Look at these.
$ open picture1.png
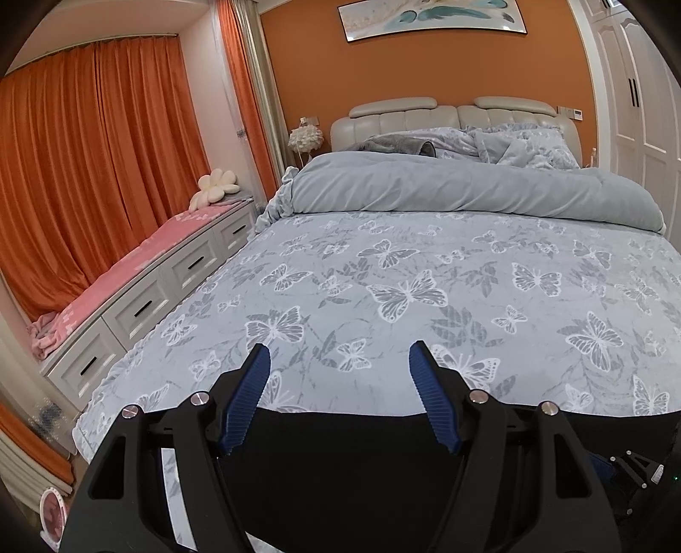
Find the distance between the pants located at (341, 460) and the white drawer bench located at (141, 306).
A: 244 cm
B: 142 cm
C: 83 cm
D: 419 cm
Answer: B: 142 cm
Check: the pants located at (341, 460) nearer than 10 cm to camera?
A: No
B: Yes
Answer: A: No
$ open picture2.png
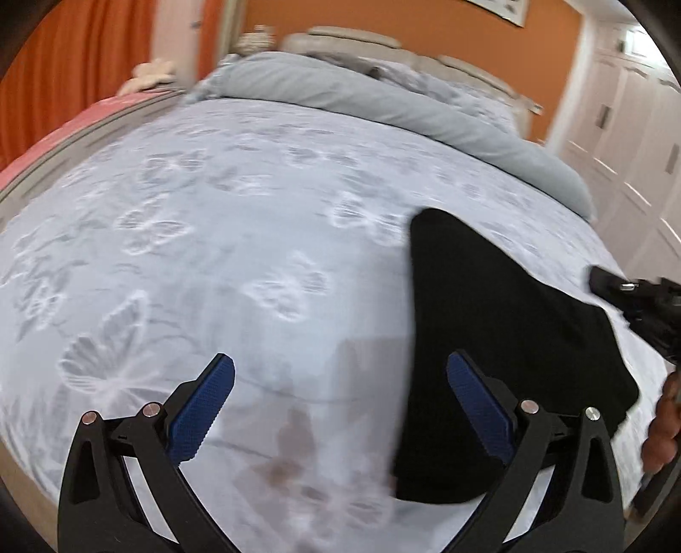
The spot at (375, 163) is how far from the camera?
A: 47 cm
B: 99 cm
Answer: A: 47 cm
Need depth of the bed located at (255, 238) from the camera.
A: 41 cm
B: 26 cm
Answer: B: 26 cm
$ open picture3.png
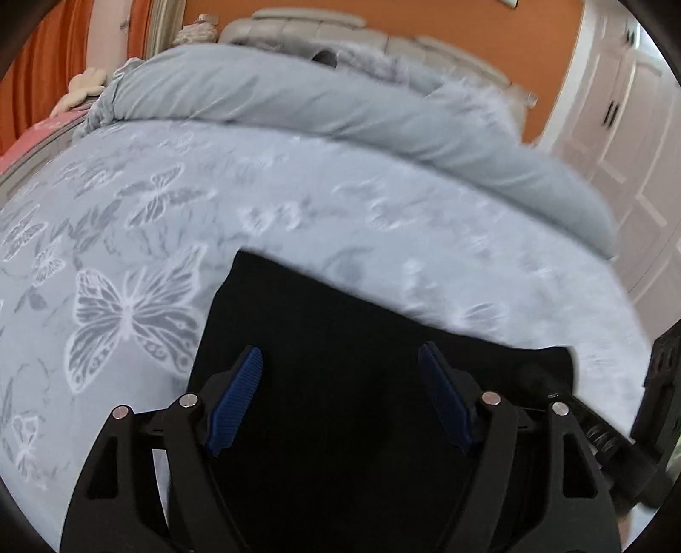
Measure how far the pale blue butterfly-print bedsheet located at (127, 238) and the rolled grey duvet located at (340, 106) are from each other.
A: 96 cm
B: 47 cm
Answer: B: 47 cm
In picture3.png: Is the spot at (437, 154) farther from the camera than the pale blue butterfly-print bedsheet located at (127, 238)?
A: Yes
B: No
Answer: A: Yes
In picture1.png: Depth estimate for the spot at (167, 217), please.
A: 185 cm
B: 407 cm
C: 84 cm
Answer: A: 185 cm
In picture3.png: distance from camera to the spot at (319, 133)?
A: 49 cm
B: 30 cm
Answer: A: 49 cm
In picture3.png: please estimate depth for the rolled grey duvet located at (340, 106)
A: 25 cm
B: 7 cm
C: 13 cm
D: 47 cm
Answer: D: 47 cm
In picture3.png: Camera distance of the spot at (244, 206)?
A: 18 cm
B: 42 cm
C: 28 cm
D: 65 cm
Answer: C: 28 cm
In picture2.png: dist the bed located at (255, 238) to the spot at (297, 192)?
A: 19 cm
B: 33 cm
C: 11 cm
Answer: C: 11 cm
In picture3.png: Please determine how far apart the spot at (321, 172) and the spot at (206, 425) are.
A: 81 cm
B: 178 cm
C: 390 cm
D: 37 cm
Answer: D: 37 cm
